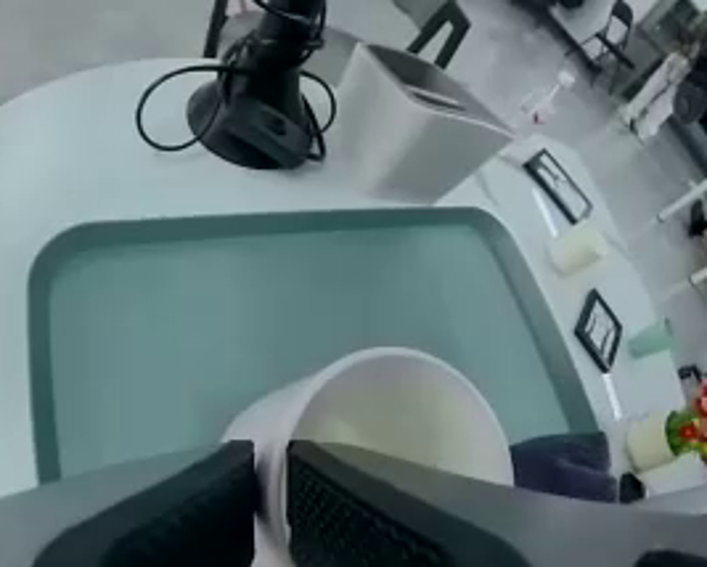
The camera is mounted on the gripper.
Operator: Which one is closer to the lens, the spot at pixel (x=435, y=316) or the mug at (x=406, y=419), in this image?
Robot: mug at (x=406, y=419)
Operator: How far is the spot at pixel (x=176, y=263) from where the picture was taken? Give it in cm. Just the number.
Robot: 20.0
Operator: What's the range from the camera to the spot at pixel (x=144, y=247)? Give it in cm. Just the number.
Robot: 19.5
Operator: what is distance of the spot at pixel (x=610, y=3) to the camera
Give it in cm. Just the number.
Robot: 336.1
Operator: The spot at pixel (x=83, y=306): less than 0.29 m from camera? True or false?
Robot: true
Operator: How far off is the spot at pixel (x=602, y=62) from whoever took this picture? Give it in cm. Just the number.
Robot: 365.6
